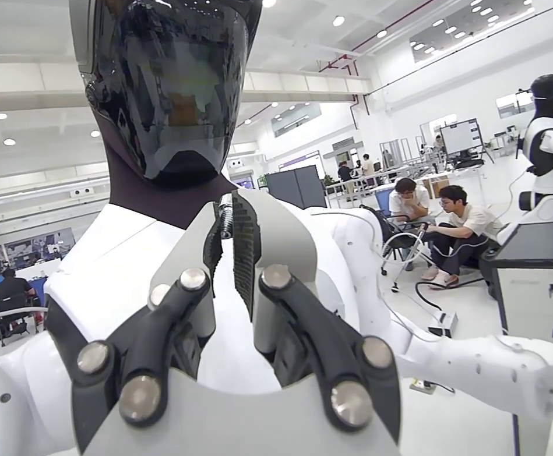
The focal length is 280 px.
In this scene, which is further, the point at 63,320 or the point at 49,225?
the point at 49,225

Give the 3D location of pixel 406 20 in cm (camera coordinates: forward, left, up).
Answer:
(536.6, -259.5, 413.1)

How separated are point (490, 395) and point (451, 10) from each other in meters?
6.94

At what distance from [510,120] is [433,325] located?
447.4cm

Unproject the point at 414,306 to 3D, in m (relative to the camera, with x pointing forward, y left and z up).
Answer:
(2.229, -1.034, -0.601)

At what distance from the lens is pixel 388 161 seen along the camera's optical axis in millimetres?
5385

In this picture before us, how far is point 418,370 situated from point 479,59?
6082mm

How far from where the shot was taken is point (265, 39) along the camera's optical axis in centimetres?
491.6

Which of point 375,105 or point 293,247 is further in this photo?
point 375,105

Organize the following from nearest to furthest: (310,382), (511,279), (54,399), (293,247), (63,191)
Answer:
(310,382) < (293,247) < (54,399) < (511,279) < (63,191)

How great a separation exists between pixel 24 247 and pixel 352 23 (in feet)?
25.52

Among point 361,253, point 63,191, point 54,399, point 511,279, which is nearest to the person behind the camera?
point 54,399

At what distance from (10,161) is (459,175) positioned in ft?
23.68

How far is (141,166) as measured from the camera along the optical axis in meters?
0.25

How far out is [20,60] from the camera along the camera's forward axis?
10.329 feet

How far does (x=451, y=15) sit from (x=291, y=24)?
10.158ft

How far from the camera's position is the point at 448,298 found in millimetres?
2062

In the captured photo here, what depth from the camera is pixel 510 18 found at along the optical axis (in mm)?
4361

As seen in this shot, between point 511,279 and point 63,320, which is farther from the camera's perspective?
point 511,279

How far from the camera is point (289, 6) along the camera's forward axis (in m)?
4.38

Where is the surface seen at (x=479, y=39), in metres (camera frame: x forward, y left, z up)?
(4.578, -3.462, 3.186)

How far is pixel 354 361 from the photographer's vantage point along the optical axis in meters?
0.07

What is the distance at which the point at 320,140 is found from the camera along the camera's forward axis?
21.352 ft
